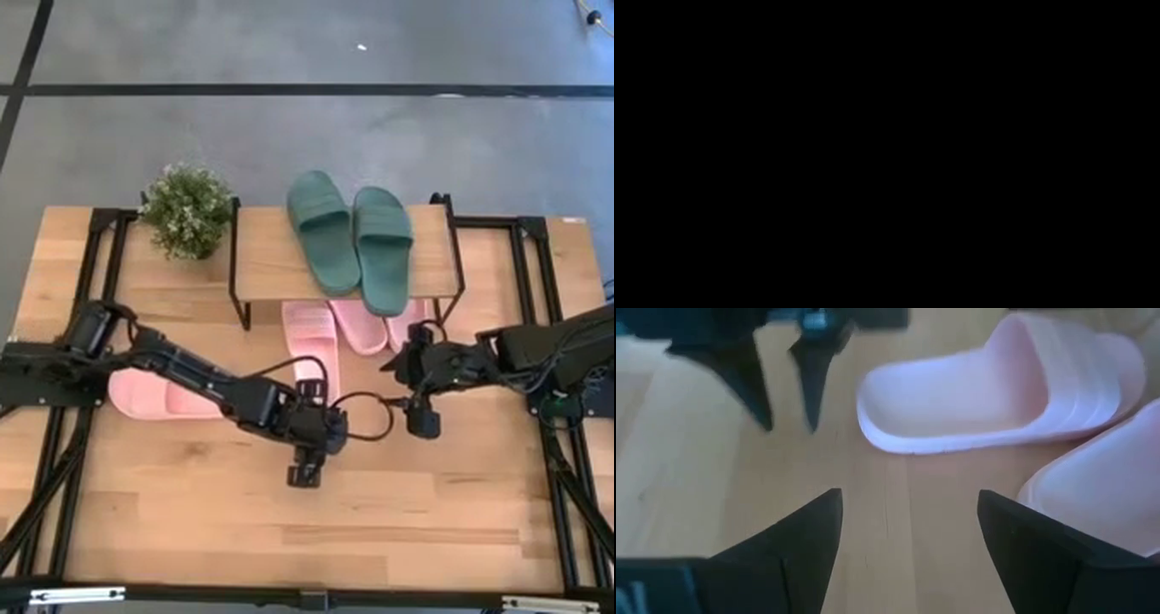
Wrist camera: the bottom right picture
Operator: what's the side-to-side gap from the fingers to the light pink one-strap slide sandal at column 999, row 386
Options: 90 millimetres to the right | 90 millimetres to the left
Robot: 90 millimetres to the right
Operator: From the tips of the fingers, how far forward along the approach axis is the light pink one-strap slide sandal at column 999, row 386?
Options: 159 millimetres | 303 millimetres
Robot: 159 millimetres
